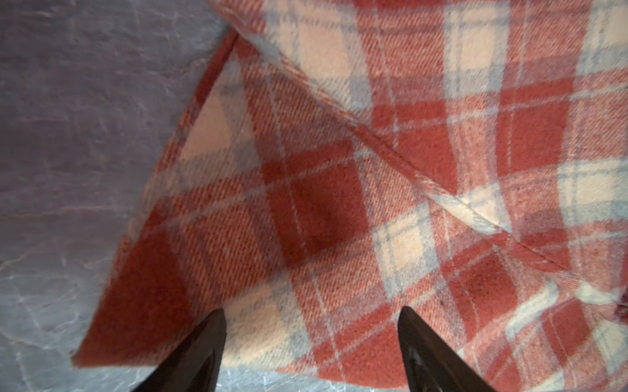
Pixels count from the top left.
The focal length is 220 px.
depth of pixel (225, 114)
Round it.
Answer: The depth at pixel (225, 114) is 10 cm.
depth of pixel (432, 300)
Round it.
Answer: The depth at pixel (432, 300) is 13 cm.
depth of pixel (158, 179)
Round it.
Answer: The depth at pixel (158, 179) is 9 cm.
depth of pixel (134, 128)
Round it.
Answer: The depth at pixel (134, 128) is 9 cm.
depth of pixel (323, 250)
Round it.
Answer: The depth at pixel (323, 250) is 11 cm.
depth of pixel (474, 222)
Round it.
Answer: The depth at pixel (474, 222) is 13 cm.
